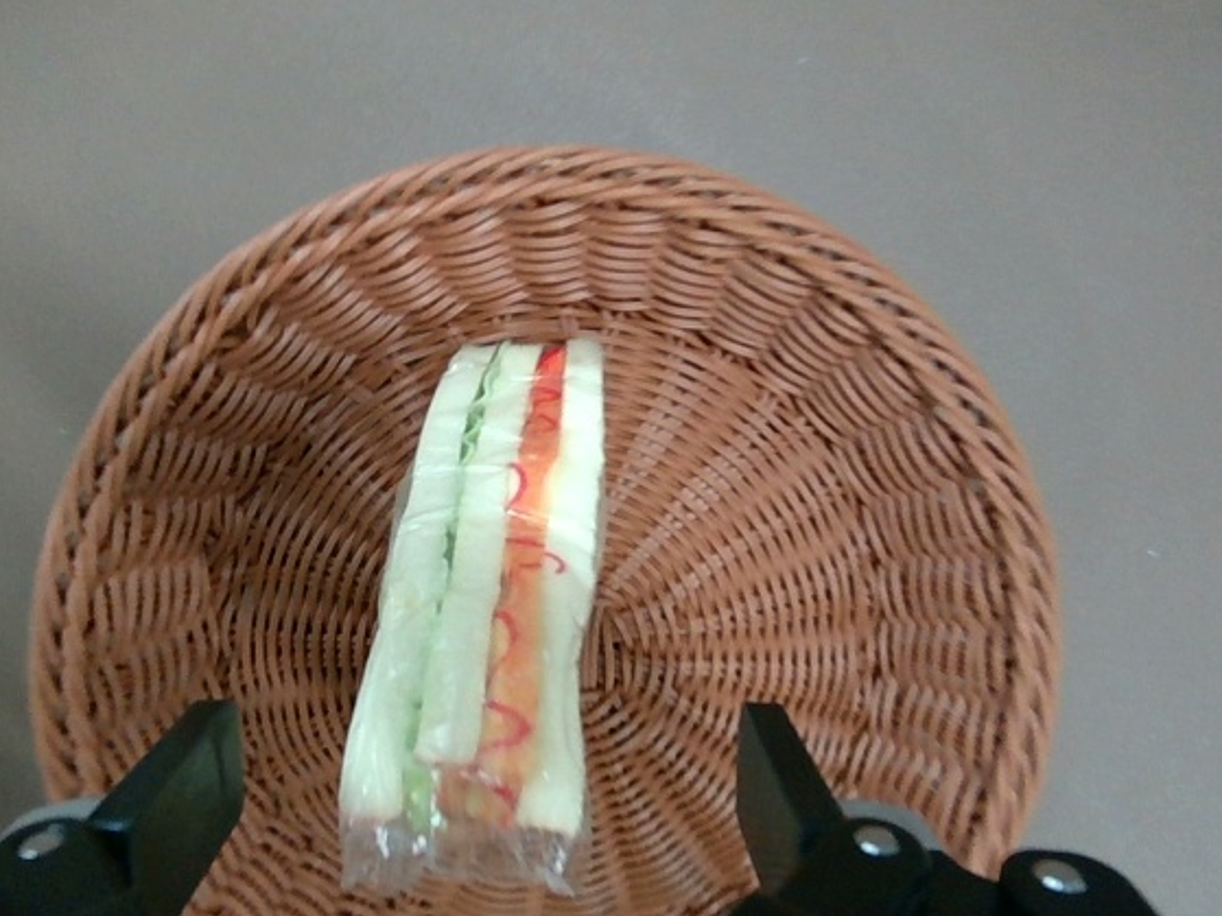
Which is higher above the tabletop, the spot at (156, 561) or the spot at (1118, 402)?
the spot at (156, 561)
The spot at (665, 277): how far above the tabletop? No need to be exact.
3 centimeters
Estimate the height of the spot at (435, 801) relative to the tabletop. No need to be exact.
13 centimeters
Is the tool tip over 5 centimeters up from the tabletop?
yes
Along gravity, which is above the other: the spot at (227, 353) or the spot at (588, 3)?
the spot at (227, 353)
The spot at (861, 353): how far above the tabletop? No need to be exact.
4 centimeters
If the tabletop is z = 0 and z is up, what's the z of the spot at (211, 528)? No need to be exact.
2 centimeters
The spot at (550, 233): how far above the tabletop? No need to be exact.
4 centimeters
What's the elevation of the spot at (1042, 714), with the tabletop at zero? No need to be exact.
6 centimeters
